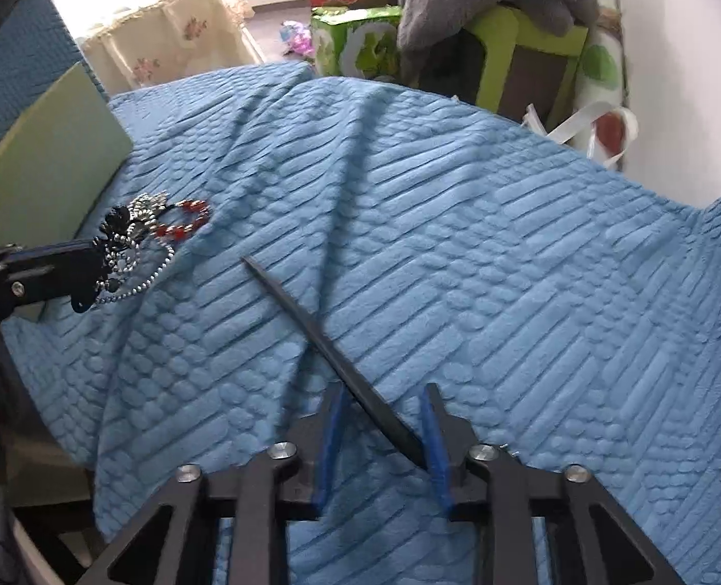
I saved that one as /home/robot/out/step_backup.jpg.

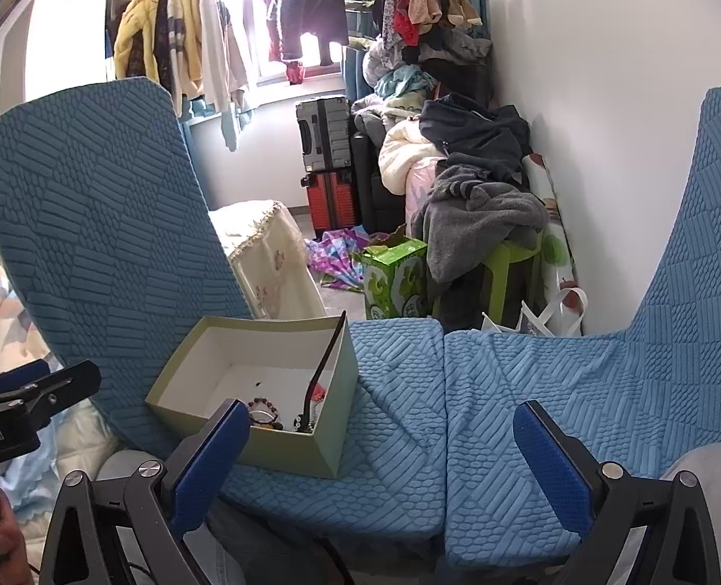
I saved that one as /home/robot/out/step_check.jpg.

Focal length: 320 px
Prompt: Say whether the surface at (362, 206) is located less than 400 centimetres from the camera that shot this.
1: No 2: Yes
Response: 2: Yes

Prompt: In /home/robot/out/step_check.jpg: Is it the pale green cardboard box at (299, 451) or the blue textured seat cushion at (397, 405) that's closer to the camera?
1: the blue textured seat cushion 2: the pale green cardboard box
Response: 2: the pale green cardboard box

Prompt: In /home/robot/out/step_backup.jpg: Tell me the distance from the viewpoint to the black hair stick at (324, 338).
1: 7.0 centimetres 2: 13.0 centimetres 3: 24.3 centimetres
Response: 2: 13.0 centimetres

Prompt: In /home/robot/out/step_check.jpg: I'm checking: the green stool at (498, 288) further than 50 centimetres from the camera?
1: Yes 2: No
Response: 1: Yes

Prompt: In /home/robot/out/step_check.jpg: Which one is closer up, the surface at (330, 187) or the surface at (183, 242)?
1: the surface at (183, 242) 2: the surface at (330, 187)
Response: 1: the surface at (183, 242)

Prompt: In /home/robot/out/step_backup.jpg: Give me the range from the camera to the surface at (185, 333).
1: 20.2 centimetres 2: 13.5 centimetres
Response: 2: 13.5 centimetres

